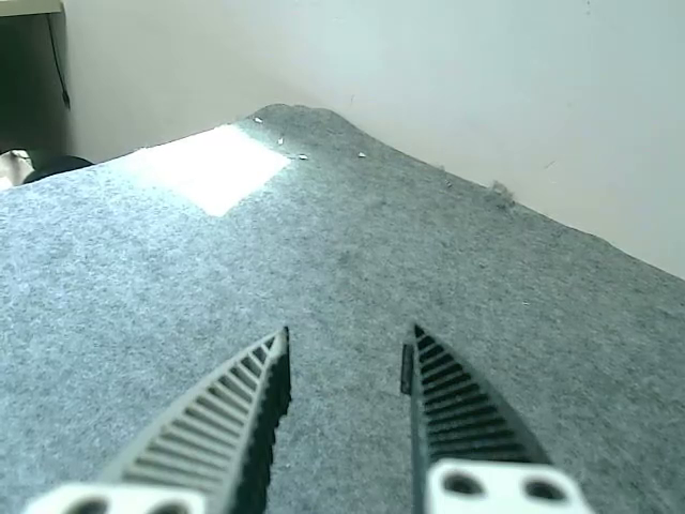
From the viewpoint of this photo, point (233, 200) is 43 cm away.
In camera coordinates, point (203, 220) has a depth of 40 cm.
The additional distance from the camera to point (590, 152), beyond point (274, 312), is 10 cm.
